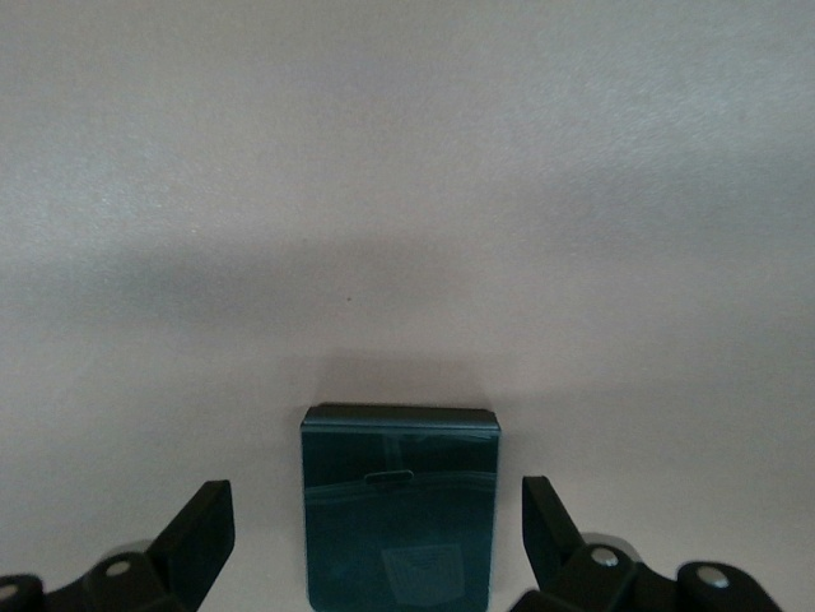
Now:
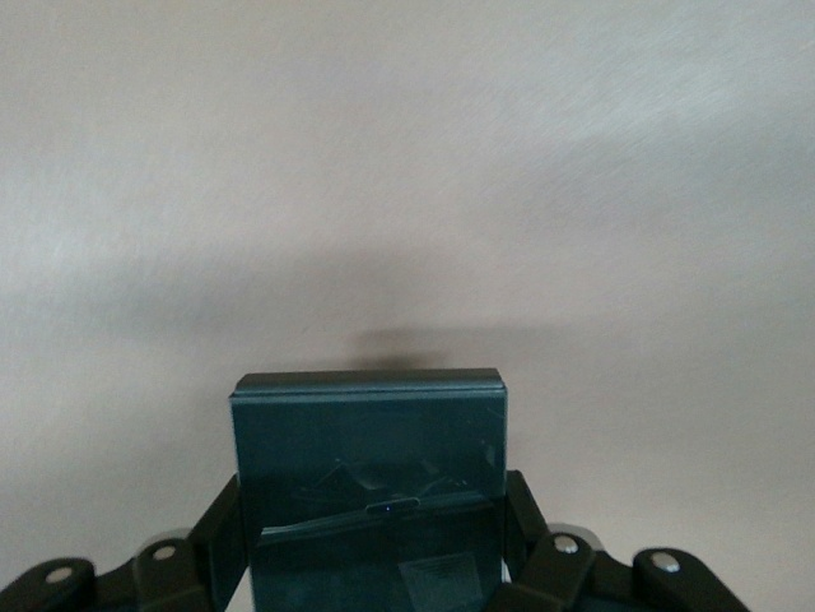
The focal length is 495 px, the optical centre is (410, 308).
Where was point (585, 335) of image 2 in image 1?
[641, 325]
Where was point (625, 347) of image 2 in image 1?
[681, 340]
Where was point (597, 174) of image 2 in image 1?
[672, 159]
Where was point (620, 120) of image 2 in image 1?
[702, 105]
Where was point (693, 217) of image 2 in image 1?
[766, 212]
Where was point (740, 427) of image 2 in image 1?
[790, 433]
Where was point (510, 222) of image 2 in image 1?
[577, 201]
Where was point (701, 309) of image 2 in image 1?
[763, 308]
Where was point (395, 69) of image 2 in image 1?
[476, 33]
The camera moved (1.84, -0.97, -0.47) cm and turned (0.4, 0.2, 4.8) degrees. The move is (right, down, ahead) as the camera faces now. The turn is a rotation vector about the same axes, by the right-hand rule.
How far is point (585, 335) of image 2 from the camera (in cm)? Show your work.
In image 1: (641, 325)
Lens distortion: small
Without the rotation = (641, 325) rotated by (-0.4, -0.2, -4.8) degrees = (640, 309)
Shift in x = 640 - 585 = 55 px
Pixels from centre = 640 - 410 = 230 px
Depth = (focal length * move right - pixels from centre * move ahead) / shift = (495 * 1.84 - 230 * (-0.47)) / 55 = (910.8 - (-108.1)) / 55 = 1018.9 / 55 = 18.5 cm
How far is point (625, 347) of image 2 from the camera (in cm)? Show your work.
In image 1: (681, 340)
Lens distortion: small
Without the rotation = (681, 340) rotated by (-0.4, -0.2, -4.8) degrees = (681, 321)
Shift in x = 681 - 625 = 56 px
Pixels from centre = 681 - 410 = 271 px
Depth = (focal length * move right - pixels from centre * move ahead) / shift = (495 * 1.84 - 271 * (-0.47)) / 56 = (910.8 - (-127.37)) / 56 = 1038.17 / 56 = 18.5 cm
